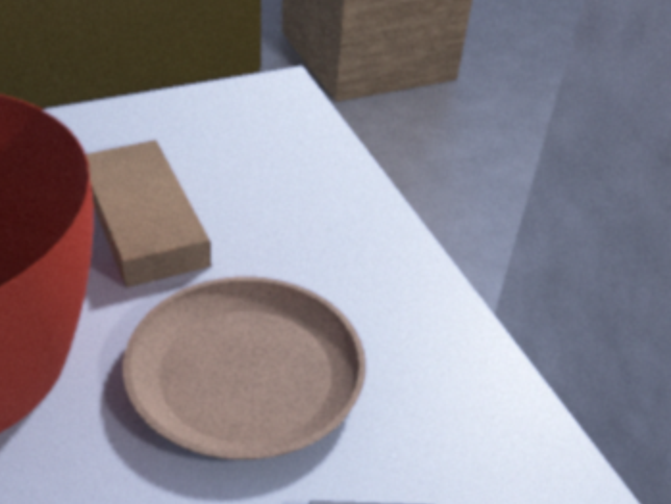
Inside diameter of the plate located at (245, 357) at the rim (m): 0.143
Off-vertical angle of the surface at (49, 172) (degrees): 10
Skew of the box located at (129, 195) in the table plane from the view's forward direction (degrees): 28
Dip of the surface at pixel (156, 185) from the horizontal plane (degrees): 0
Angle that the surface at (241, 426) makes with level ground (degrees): 0
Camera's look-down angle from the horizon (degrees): 41
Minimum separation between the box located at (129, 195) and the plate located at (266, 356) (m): 0.029
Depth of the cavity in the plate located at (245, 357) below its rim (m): 0.014
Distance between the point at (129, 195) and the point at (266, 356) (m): 0.175
